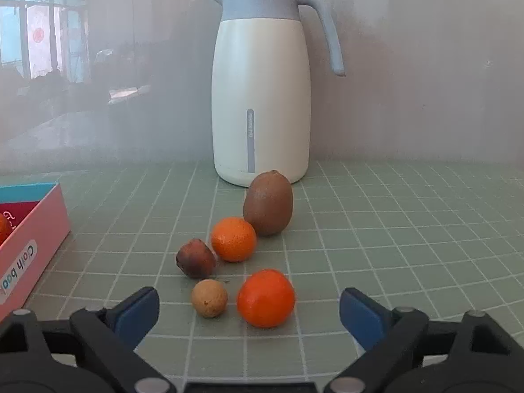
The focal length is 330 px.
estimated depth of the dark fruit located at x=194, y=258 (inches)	10
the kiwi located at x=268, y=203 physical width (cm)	5
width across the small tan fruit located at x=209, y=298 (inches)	1
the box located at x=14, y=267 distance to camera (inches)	8
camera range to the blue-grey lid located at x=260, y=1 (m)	0.32
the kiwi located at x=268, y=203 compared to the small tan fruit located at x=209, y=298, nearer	small tan fruit
